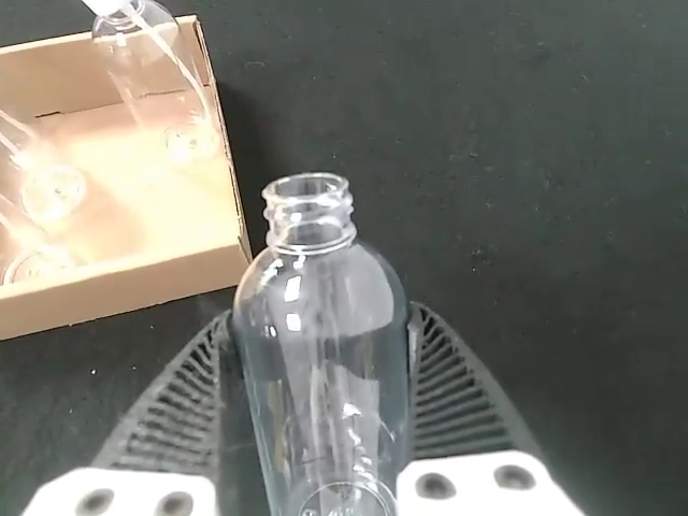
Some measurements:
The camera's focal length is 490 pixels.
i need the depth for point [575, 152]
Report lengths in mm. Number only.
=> 298
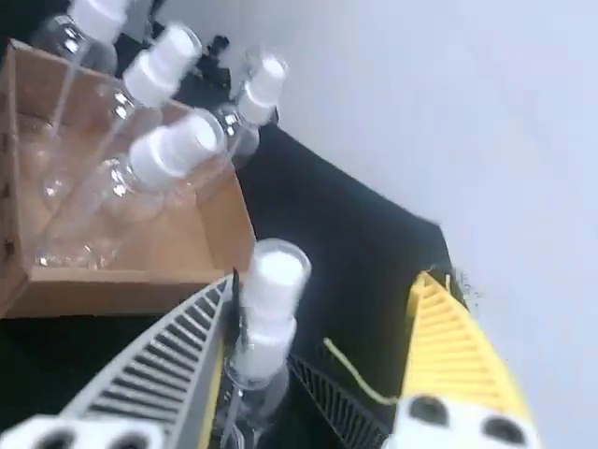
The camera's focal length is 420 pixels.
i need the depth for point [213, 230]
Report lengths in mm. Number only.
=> 366
